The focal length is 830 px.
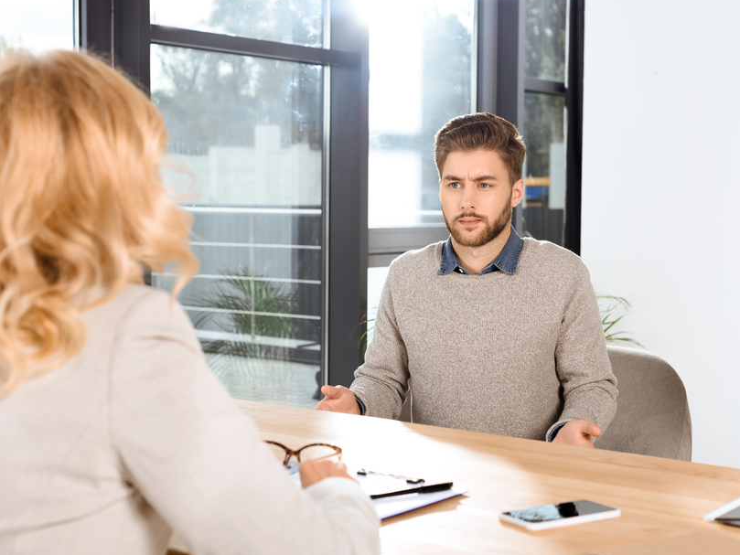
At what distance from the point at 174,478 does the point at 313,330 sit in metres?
2.82

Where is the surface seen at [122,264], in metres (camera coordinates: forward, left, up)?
(0.79, 0.24, 0.01)

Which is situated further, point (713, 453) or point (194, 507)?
point (713, 453)

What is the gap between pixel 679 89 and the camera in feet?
12.3

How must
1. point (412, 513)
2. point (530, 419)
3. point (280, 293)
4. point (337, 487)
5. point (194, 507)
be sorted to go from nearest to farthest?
point (194, 507)
point (337, 487)
point (412, 513)
point (530, 419)
point (280, 293)

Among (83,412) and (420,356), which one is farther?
(420,356)

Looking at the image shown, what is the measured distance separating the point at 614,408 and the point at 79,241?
63.7 inches

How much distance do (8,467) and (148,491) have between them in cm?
13

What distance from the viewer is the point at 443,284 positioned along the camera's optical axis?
2.32m

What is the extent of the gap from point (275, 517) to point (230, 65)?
2685 mm

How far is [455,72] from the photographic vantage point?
13.4 feet

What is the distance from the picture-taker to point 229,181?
3.25m

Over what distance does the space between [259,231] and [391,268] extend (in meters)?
1.08

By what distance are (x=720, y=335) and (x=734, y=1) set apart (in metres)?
1.43

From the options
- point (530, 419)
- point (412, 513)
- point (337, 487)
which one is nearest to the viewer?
point (337, 487)

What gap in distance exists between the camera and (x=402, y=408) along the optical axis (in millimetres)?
2396

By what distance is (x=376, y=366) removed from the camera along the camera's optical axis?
2.35 metres

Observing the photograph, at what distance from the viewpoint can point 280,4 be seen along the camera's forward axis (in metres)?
3.33

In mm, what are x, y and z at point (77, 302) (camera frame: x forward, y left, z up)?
(785, 280, -24)

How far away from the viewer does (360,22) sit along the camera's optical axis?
3.55 metres

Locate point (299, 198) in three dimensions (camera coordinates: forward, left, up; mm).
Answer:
(3499, 299, 334)

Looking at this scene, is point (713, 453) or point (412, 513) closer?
point (412, 513)

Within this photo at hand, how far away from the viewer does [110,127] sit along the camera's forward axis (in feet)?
2.63
